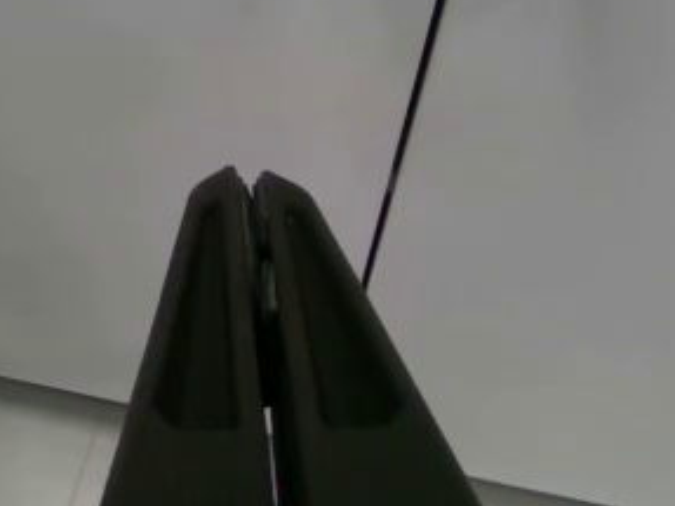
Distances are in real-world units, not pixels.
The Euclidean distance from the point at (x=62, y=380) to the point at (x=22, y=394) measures 150 mm.
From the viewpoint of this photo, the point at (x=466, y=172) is 388 mm away.
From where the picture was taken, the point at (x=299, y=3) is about 327 mm away.
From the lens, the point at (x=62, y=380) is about 624 mm away.
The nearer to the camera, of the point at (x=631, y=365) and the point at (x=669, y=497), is the point at (x=631, y=365).
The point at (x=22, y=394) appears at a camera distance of 742 mm.
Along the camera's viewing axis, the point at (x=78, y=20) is 346 mm out.
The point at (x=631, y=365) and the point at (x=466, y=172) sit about 186 mm from each other.
